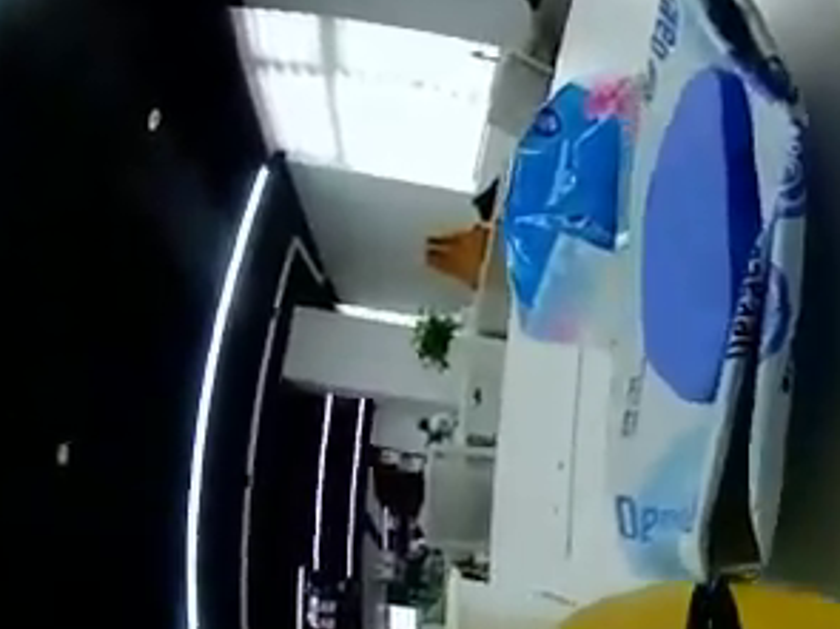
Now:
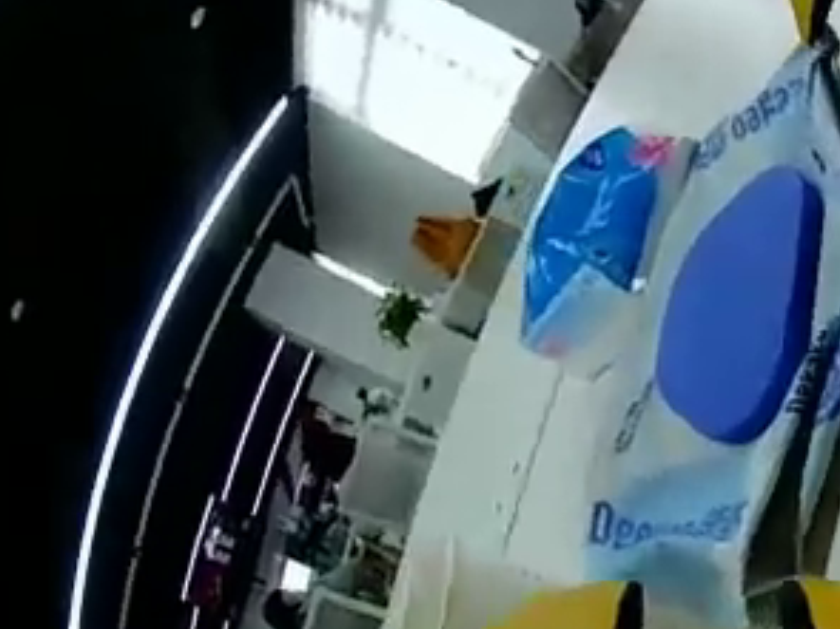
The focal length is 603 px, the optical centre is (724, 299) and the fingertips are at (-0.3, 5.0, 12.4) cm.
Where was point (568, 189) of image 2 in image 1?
[528, 163]
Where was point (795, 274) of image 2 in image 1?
[729, 184]
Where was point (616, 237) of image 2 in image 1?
[587, 197]
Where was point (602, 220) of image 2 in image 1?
[568, 184]
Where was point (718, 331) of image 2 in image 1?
[681, 272]
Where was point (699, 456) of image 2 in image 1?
[691, 423]
